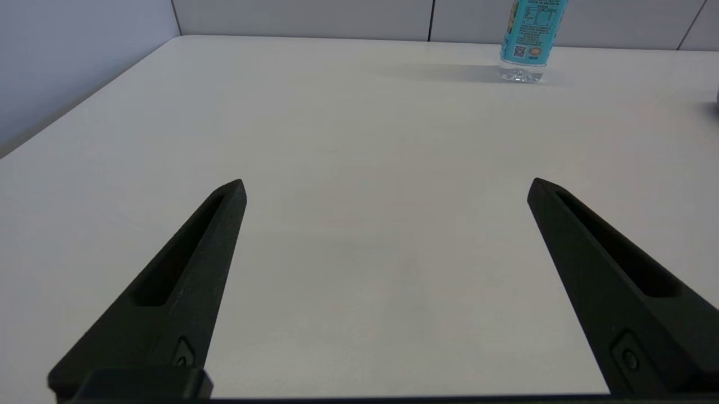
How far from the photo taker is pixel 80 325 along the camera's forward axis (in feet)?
0.64

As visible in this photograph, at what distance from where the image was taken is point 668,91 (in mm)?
451

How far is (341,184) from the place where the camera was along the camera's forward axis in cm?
29.3

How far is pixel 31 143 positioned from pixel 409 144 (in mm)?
350

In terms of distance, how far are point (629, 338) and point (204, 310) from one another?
0.306ft

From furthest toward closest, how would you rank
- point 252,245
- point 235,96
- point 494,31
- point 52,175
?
point 494,31, point 235,96, point 52,175, point 252,245

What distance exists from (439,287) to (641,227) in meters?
0.17

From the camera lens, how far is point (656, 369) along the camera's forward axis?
6.8cm

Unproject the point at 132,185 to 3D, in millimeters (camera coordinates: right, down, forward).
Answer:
(-186, -17, 288)

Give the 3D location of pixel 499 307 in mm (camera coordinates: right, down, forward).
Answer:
(78, 58, 208)

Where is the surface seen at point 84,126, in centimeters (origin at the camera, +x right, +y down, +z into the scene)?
(-28.1, -8.1, 35.9)

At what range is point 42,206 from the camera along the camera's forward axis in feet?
0.88

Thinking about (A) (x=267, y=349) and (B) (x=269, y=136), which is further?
(B) (x=269, y=136)

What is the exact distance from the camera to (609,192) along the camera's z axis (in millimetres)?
292

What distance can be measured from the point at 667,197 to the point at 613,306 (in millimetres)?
281

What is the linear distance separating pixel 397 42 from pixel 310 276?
18.89 inches

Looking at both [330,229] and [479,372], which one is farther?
[330,229]

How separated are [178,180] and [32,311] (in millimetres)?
127

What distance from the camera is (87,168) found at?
0.999ft

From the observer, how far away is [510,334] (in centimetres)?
19.5

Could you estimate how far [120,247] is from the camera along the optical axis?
0.781ft

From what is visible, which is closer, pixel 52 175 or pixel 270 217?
pixel 270 217

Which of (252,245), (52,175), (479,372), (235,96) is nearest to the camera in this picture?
(479,372)
